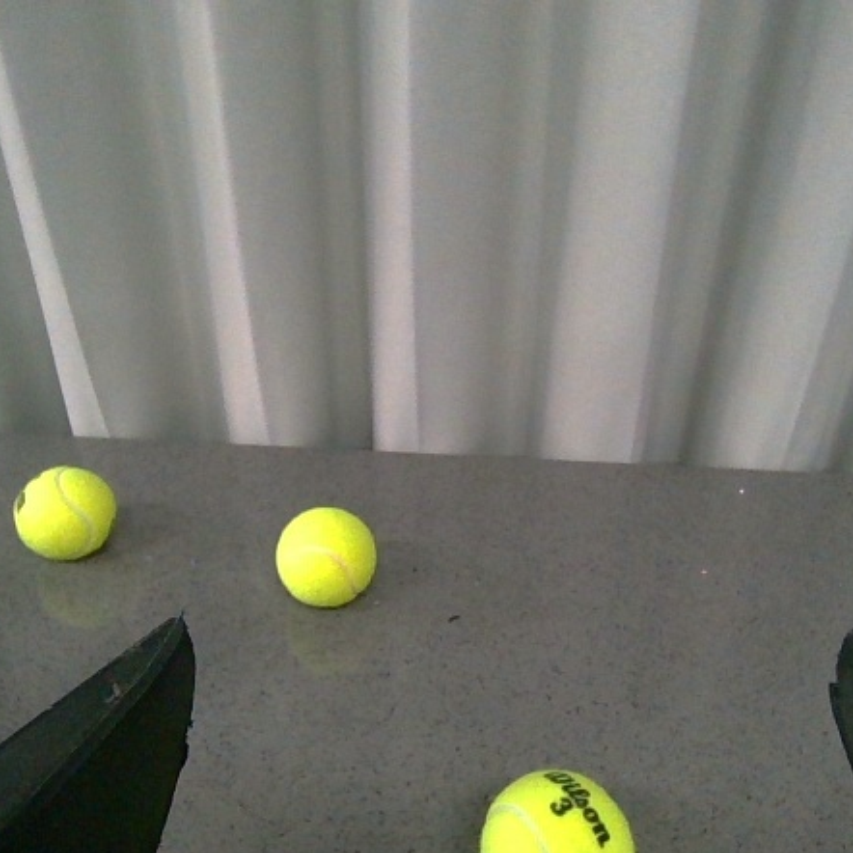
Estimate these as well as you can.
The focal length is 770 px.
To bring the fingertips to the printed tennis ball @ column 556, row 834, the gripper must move 3.9 cm right, 21.0 cm down and 11.7 cm forward.
